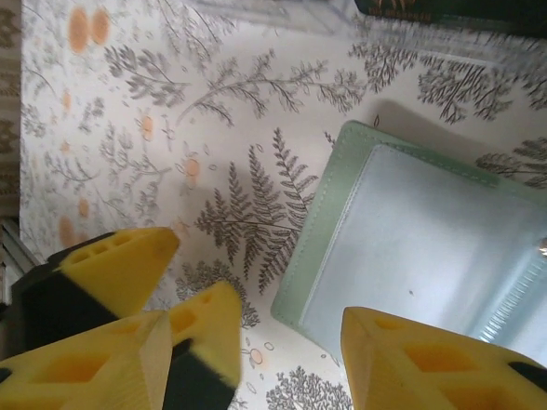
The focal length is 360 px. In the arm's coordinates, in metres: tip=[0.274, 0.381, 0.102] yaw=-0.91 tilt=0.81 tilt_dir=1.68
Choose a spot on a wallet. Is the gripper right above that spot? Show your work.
Wallet: pixel (418, 235)
Spot straight below the gripper: (378, 263)
Gap right in the image ~ 0.015 m
Gap up in the image ~ 0.014 m
Image right, in the arm's axes = (cos(yaw), sin(yaw)) = (cos(-0.91), sin(-0.91)) = (0.614, -0.790)
Image up, in the arm's axes = (-sin(yaw), cos(yaw)) = (0.790, 0.614)
Move = gap right * image right + gap up * image up = 0.015 * (0.614, -0.790) + 0.014 * (0.790, 0.614) = (0.020, -0.003) m
Goal = tip + move = (0.274, 0.381) + (0.020, -0.003) = (0.294, 0.378) m
Distance to move = sqrt(0.020**2 + (-0.003)**2) = 0.02022 m
Lined up (within 0.02 m)? 0.02022 >= 0.02, so no
